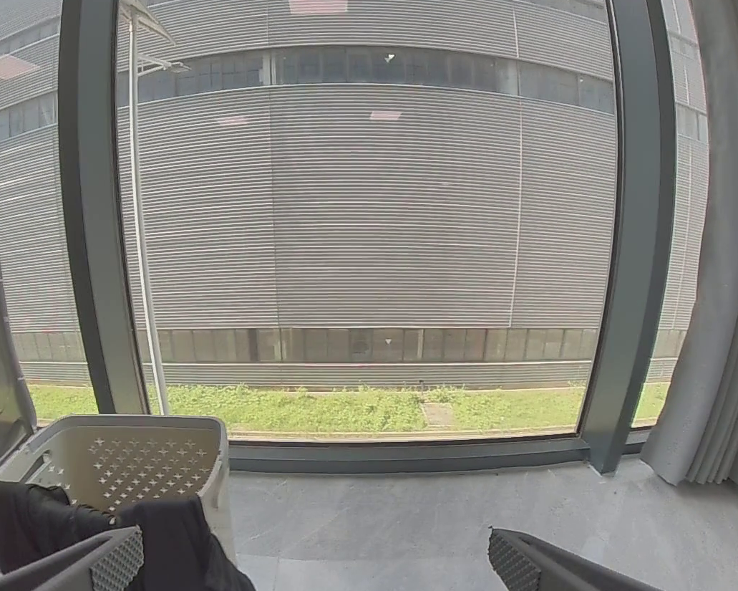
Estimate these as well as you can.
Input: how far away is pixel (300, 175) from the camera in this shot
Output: about 0.889 m
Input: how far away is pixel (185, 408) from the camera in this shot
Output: about 0.966 m
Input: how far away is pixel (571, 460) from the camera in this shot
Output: about 1.061 m
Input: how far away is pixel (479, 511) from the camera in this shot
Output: about 0.845 m
